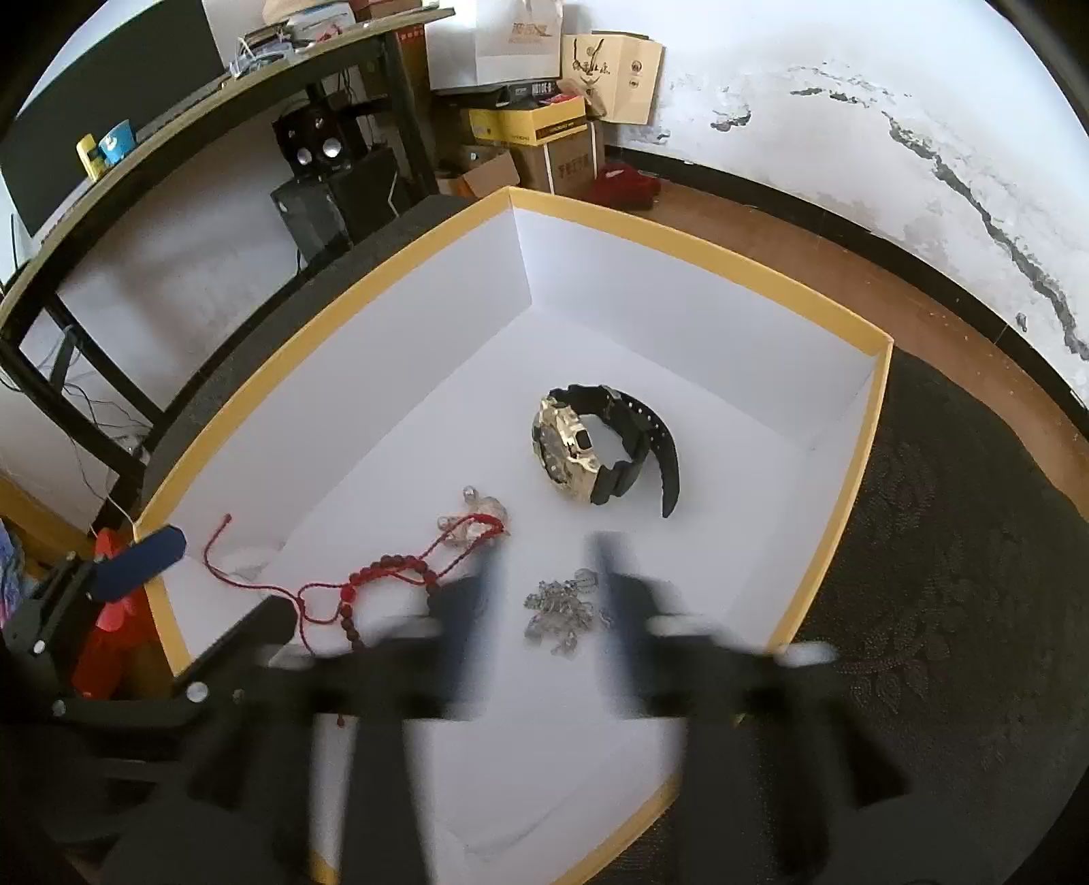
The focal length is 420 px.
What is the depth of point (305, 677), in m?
0.07
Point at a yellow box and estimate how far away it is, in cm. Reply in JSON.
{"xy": [542, 124], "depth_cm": 89.8}
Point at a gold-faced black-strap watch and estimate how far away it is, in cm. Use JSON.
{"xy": [561, 440], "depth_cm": 20.5}
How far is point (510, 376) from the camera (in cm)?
28.4
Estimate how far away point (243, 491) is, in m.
0.19
